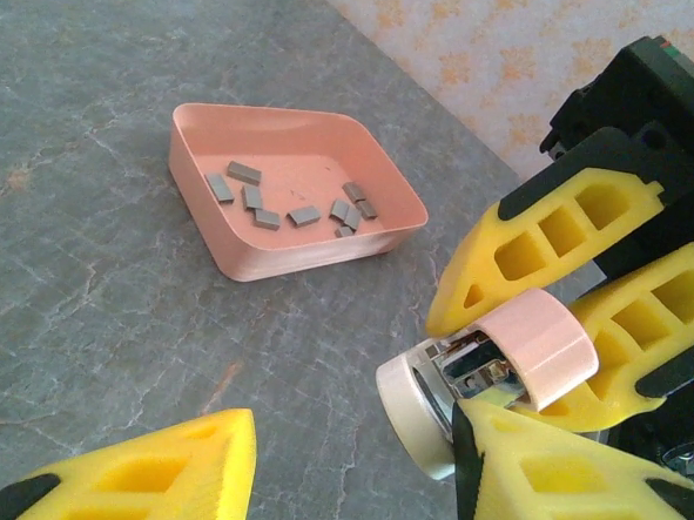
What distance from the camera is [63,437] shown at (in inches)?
7.90

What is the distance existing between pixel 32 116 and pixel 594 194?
0.333 metres

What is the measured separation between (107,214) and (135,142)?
75 millimetres

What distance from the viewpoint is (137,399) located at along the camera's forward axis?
0.225 metres

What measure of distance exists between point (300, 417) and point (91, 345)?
0.116m

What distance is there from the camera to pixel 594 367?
3.71 inches

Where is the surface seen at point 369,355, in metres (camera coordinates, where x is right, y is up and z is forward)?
(0.015, -0.065, 0.316)

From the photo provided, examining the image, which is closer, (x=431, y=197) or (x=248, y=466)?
(x=248, y=466)

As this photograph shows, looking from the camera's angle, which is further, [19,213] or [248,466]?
[19,213]

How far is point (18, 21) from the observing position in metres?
0.347

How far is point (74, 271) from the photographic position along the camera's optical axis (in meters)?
0.249

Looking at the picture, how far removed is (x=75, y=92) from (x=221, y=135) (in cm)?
10.7

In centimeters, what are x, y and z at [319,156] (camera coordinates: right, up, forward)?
(-2.5, 9.6, 42.9)

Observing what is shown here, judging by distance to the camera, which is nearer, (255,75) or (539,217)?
(539,217)

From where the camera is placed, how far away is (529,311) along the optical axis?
9.6cm

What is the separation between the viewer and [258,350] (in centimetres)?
27.5

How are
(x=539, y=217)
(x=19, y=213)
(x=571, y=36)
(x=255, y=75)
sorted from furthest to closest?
(x=571, y=36)
(x=255, y=75)
(x=19, y=213)
(x=539, y=217)

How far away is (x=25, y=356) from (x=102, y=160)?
146mm

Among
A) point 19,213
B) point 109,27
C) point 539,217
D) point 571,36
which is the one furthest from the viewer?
point 571,36

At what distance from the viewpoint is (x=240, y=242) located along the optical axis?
0.265 m

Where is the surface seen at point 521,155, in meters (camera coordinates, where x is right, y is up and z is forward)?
(0.262, 0.157, 0.690)

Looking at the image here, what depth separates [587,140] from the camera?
0.394 ft

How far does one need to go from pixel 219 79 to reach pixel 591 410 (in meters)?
0.423
